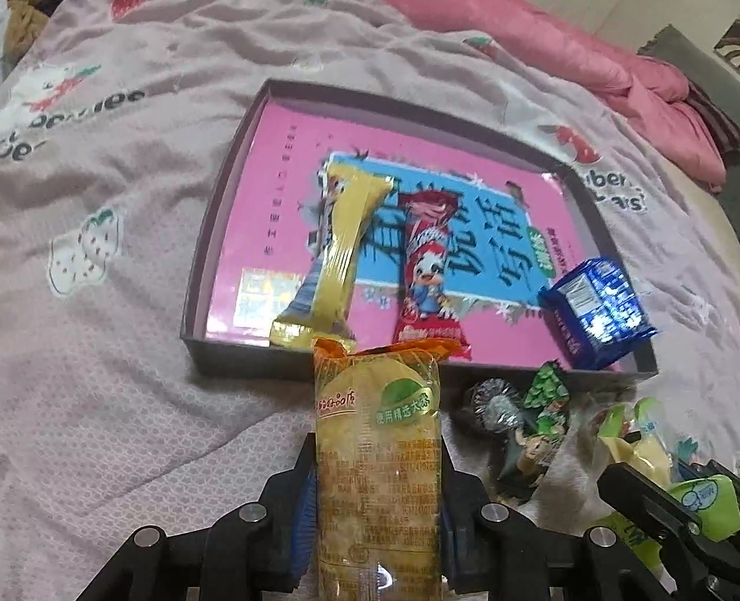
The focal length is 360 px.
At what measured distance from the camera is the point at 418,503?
3.08 inches

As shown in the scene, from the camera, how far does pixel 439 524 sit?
0.07 m

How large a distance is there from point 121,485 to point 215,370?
0.07m

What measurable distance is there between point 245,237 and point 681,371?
38.3 centimetres

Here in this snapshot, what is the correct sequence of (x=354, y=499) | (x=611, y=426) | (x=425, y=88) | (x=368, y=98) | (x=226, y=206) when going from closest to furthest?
(x=354, y=499), (x=611, y=426), (x=226, y=206), (x=368, y=98), (x=425, y=88)

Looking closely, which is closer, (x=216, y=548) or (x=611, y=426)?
(x=216, y=548)

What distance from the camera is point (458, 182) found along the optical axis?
0.909 feet

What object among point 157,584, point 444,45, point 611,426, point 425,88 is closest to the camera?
point 157,584

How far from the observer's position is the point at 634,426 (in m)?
0.12

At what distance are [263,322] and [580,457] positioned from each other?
204 mm

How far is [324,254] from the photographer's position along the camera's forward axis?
0.543 feet

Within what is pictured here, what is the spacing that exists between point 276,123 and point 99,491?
0.857 feet

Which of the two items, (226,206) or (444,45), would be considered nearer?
(226,206)

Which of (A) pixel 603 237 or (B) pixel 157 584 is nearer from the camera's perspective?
(B) pixel 157 584

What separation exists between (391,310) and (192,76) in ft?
0.90

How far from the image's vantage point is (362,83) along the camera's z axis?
32.0cm

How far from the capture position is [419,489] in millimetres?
79

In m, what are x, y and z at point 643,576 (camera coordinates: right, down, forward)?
(0.056, 0.053, 0.040)

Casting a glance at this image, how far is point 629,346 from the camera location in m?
0.19

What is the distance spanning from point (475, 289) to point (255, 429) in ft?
0.50

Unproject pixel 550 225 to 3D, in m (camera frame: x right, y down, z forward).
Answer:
(0.159, -0.071, 0.289)

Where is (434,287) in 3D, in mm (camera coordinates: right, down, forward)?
(32, -7, 178)

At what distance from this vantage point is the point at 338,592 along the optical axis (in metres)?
0.07
